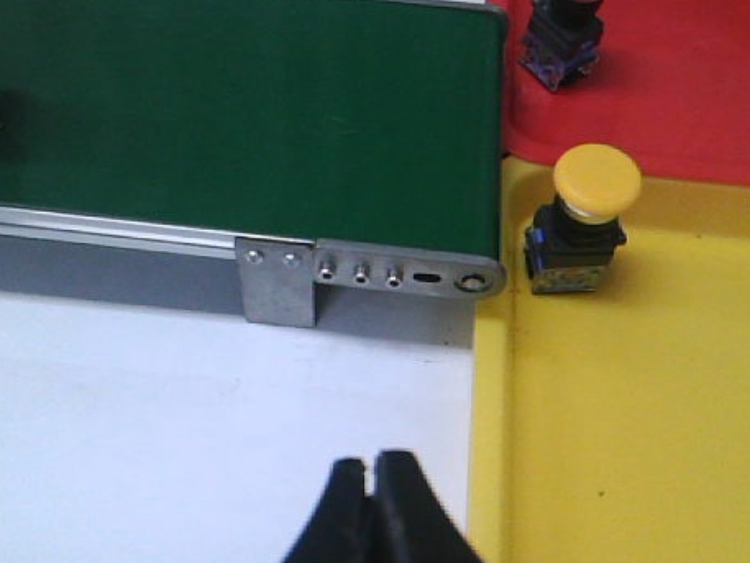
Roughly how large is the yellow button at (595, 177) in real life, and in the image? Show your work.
Physical size ≈ 3.6 cm
Opposite edges: (568, 150), (625, 207)
Size in pixels = √((625 − 568)² + (207 − 150)²) = 81 px
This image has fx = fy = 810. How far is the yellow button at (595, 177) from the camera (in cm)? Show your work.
Distance from the camera = focal length × physical size / size in pixels = 810 × 3.6 / 81 = 36.0 cm
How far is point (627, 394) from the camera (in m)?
0.38
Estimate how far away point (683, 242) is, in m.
0.43
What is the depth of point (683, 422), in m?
0.37
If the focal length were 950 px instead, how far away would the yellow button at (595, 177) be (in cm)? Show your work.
Distance from the camera = focal length × physical size / size in pixels = 950 × 3.6 / 81 = 42.2 cm
